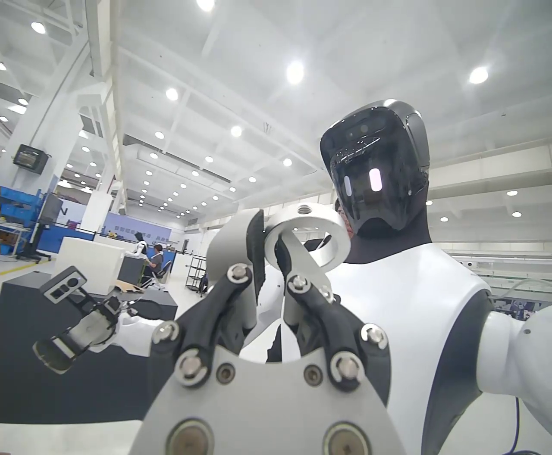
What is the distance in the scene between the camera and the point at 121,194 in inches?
274.33

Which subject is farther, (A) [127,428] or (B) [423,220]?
(A) [127,428]

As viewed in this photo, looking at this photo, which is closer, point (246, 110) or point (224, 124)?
point (246, 110)

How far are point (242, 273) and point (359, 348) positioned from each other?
5.1cm

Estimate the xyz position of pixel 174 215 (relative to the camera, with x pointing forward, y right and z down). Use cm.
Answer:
(762.4, -349.3, -55.8)

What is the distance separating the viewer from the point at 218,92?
163.98 inches

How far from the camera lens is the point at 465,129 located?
3523mm

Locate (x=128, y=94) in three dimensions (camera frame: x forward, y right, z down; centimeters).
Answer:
(473.2, -339.0, -328.4)

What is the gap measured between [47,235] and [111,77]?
4185mm

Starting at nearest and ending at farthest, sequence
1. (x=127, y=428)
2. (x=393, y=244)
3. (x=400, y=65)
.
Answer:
(x=393, y=244), (x=127, y=428), (x=400, y=65)

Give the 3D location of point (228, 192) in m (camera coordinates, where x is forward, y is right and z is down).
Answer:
(7.891, -1.542, -1.446)

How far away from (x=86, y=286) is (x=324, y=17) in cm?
411.6

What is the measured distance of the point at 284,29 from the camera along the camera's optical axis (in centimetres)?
299.5

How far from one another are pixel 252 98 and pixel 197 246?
4977 millimetres

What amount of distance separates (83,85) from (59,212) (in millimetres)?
3359

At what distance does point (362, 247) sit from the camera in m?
0.37

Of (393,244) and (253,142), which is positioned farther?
(253,142)

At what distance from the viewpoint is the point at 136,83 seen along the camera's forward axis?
4441 mm

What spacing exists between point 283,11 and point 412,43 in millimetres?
1923

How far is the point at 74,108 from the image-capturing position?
4526mm

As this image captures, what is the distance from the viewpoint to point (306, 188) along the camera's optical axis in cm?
697.1

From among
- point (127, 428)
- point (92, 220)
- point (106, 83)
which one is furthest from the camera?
point (92, 220)

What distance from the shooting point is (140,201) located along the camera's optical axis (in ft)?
23.90
